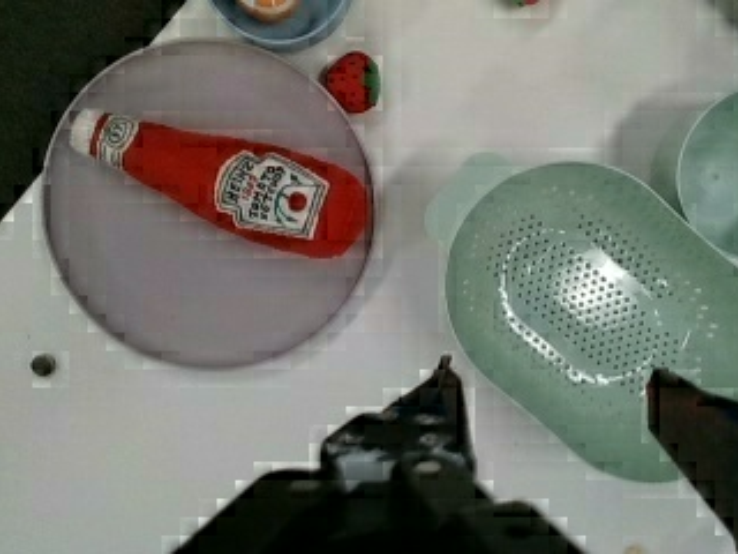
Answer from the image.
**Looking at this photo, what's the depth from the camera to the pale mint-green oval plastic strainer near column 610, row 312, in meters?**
It's roughly 0.536 meters from the lens.

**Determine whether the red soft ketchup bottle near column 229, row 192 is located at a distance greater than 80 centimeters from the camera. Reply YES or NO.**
NO

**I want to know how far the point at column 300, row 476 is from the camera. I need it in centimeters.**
About 10.7 centimeters.

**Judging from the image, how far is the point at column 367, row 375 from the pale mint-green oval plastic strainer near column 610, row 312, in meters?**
The distance is about 0.198 meters.

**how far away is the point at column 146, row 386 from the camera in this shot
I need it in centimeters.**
I'd estimate 59.4 centimeters.

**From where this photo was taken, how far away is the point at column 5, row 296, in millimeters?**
The depth is 605 millimeters.

